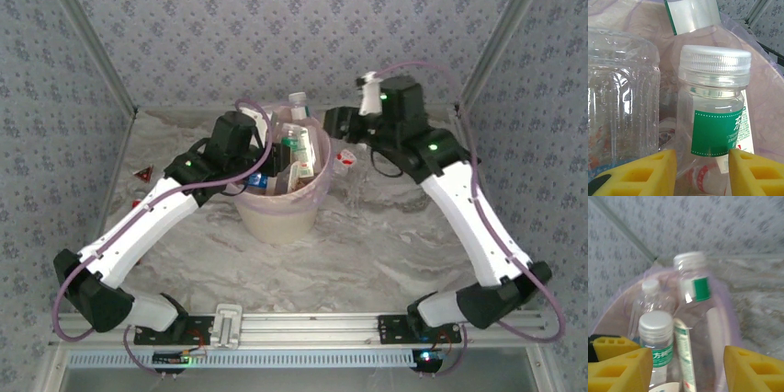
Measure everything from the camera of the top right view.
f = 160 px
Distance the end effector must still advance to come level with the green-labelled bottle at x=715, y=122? 0.5 cm
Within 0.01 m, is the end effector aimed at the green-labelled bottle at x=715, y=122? No
